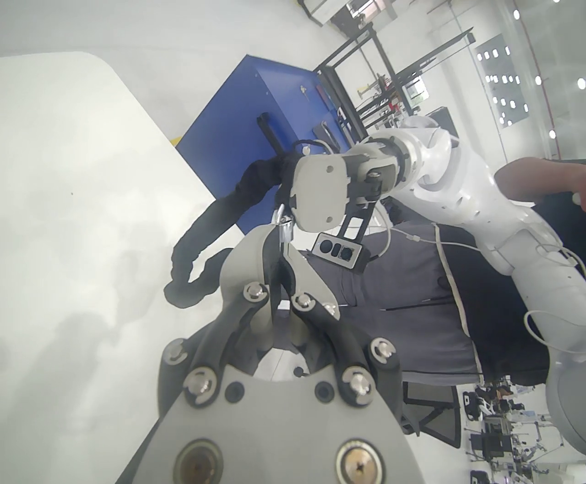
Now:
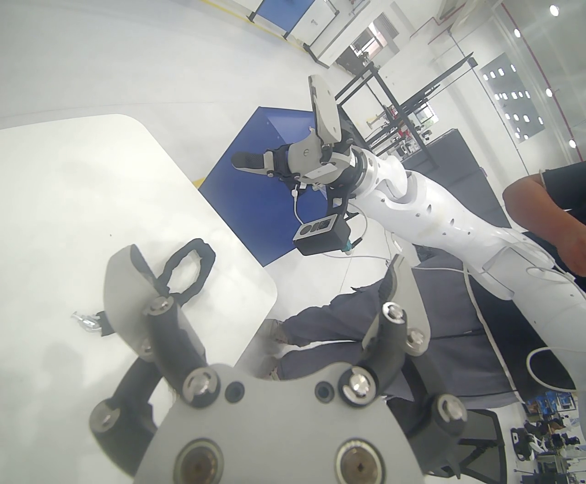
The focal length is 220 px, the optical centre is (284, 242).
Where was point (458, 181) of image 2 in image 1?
hidden
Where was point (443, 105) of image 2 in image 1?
[435, 81]
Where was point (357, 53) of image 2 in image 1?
[353, 14]
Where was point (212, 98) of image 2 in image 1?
[192, 46]
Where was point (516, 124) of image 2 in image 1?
[502, 109]
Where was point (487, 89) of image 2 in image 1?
[480, 69]
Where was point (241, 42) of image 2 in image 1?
out of view
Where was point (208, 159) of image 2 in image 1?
[187, 116]
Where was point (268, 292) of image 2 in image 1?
hidden
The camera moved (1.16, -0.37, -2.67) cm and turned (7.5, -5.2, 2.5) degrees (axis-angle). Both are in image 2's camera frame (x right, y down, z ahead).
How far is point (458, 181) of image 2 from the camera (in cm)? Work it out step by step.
Same point in image 1: hidden, so can't triangulate
Estimated depth ~ 351.9 cm
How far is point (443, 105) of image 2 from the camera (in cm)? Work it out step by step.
Same point in image 1: (435, 81)
Lens distortion: too large to triangulate
Estimated depth ~ 502.8 cm
